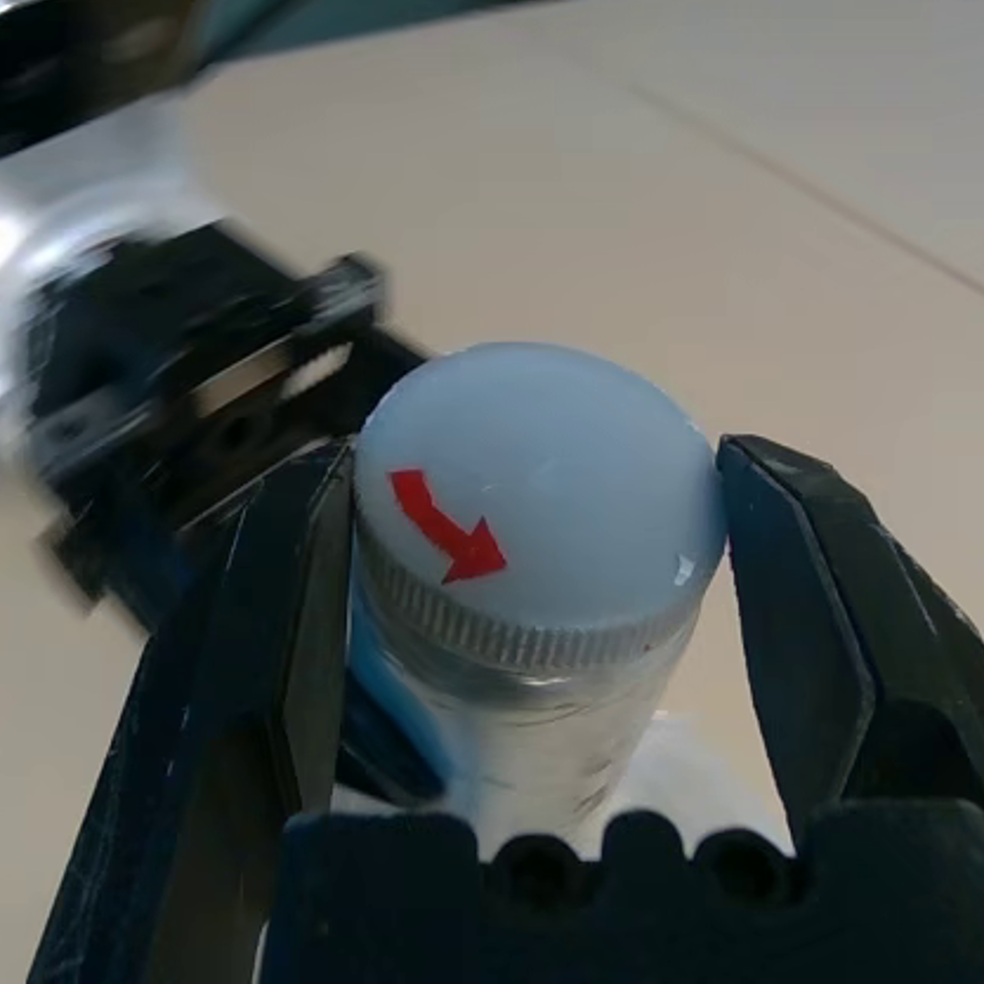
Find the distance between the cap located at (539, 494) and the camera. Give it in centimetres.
about 12.4 cm
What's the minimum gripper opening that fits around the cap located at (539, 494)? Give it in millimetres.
about 48 mm
